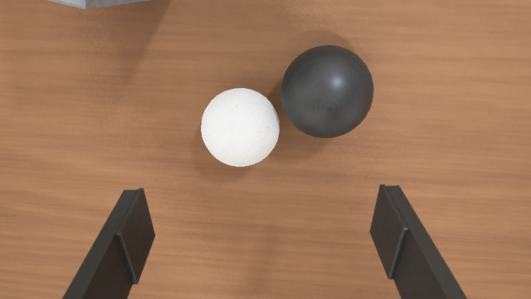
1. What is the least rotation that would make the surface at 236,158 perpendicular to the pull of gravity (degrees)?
25°.
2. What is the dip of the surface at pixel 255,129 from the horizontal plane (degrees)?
36°.
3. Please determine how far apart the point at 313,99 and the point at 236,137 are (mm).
38 mm.
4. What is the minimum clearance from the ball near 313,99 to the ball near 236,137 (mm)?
5 mm.
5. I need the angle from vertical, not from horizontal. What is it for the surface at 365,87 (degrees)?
38°.
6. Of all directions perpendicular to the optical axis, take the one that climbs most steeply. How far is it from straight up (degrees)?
62°.
